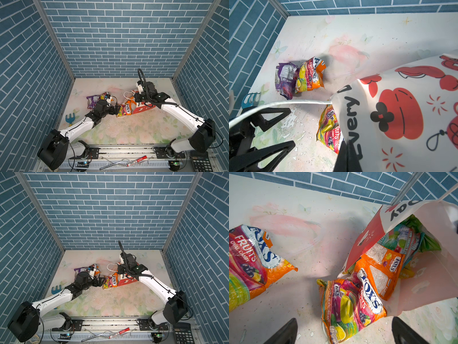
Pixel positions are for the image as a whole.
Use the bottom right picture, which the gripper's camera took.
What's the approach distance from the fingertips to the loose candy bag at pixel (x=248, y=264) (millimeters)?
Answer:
90 mm
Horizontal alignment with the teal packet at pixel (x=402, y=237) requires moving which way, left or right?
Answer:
right
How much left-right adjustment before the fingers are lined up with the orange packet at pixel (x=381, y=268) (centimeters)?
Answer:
10.7 cm to the right
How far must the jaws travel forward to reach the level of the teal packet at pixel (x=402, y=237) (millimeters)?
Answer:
197 mm
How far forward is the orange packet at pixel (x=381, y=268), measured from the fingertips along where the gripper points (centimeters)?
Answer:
17.4 cm
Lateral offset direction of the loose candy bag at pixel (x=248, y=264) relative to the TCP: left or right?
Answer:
left
